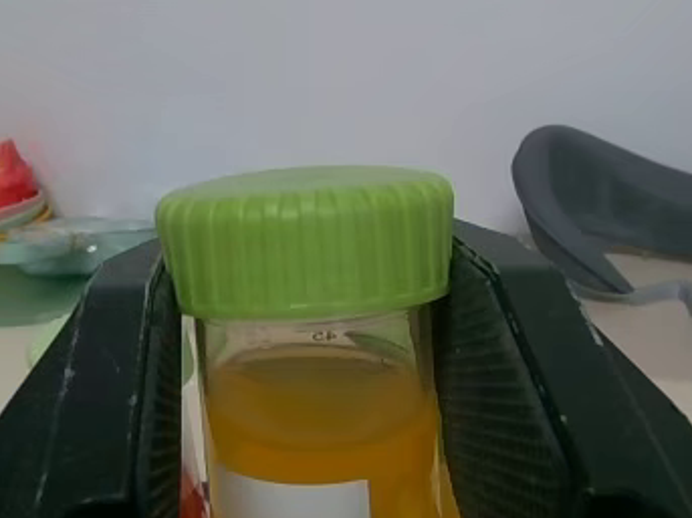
### Estimate the camera's range to the spot at pixel (616,224). Round it.
Approx. 0.51 metres

### Find the distance between the green cap at (307,246) and the camera. Round it.
Approx. 0.08 metres

### In terms of distance from the camera, does the spot at pixel (251,434) exceed the spot at pixel (101,202)? Return a boolean.
False

### Report the depth difference of the spot at pixel (678,188) with respect to the spot at pixel (37,454). Round it.
Approx. 0.44 metres

### From the camera's point of view, which is nearer: the spot at pixel (432,394) or the spot at pixel (162,337)?
The spot at pixel (162,337)

### Tell me the distance between the spot at pixel (101,202) and the green cap at (307,246). Round it.
Approx. 0.67 metres

